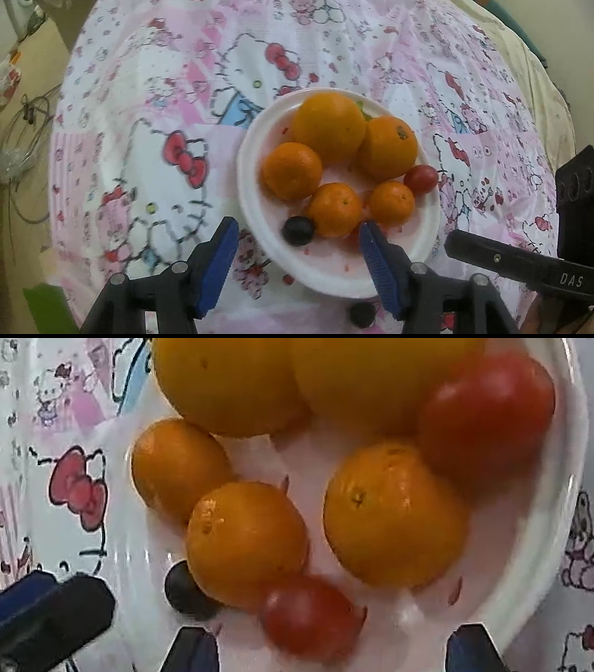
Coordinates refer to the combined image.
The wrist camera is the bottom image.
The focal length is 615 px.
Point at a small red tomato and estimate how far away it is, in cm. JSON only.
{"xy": [310, 617], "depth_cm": 17.9}
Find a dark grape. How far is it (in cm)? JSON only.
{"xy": [187, 590], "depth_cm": 22.3}
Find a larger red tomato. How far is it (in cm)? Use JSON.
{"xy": [486, 422], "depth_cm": 14.6}
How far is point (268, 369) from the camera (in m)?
0.200
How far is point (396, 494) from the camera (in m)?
0.161
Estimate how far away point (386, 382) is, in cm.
16.5
